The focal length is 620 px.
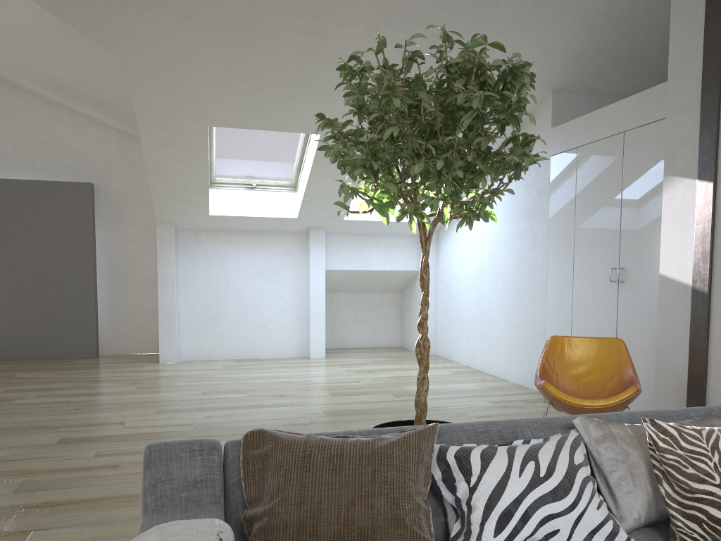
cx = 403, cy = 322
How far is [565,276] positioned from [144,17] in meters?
3.93

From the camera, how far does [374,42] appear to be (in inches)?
195

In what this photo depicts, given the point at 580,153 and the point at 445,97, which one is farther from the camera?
the point at 580,153

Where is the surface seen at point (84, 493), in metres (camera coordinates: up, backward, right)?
(-0.89, -3.23, -1.65)

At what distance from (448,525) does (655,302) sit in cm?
330

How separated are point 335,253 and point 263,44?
12.3ft

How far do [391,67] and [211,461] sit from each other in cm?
139

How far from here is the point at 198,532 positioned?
56.2 inches

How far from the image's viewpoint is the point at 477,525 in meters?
1.62

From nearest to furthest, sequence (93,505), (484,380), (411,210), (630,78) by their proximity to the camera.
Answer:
(411,210), (93,505), (630,78), (484,380)

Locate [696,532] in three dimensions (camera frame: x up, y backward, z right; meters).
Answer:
(-0.57, -1.69, 0.79)

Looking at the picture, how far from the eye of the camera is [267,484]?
163cm

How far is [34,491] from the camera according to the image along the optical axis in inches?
128

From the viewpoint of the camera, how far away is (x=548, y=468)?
69.0 inches

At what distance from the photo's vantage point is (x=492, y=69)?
2.09 m

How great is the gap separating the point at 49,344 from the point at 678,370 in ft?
24.2

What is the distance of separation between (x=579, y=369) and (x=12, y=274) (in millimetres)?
7018

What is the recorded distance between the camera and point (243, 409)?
5206 mm

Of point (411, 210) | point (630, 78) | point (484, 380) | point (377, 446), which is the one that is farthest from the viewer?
point (484, 380)

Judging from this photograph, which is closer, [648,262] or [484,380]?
[648,262]

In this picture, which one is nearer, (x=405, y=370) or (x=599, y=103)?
(x=599, y=103)

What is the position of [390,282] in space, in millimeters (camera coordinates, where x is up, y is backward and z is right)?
(585, -9088, -194)

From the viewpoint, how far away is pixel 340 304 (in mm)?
9316
